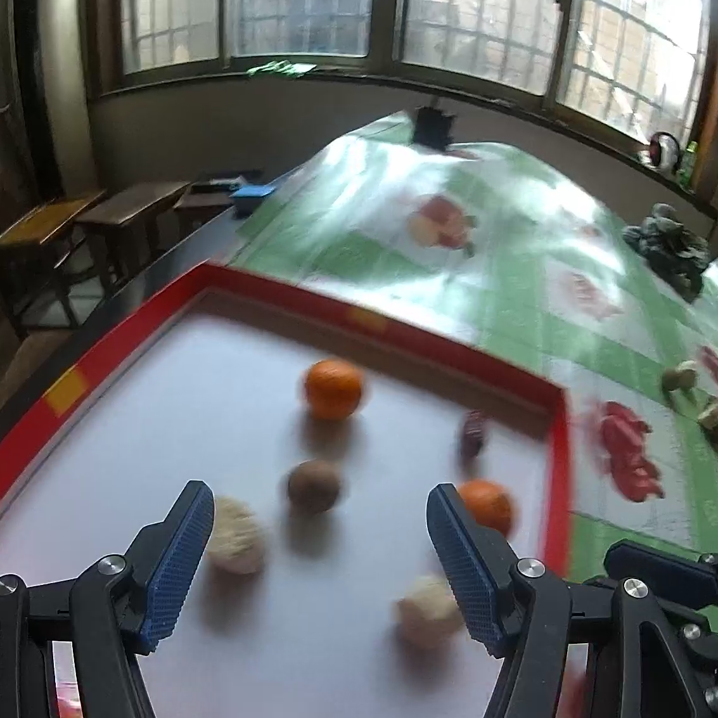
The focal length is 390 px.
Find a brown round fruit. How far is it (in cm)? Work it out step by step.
Position in the image: (315, 485)
Edge pixels: (313, 459), (313, 516)
Size in pixels = 516 - 459 = 57 px
Actual size ≈ 2.5 cm
Distance from the camera = focal length * actual size / size in pixels = 390 * 2.5 / 57 = 17.1 cm
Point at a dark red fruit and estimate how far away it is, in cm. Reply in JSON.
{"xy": [473, 429], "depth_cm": 19.5}
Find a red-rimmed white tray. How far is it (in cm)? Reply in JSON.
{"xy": [557, 464], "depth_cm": 18.4}
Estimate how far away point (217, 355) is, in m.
0.238
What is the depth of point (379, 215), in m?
0.351
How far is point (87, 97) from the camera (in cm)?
118.7
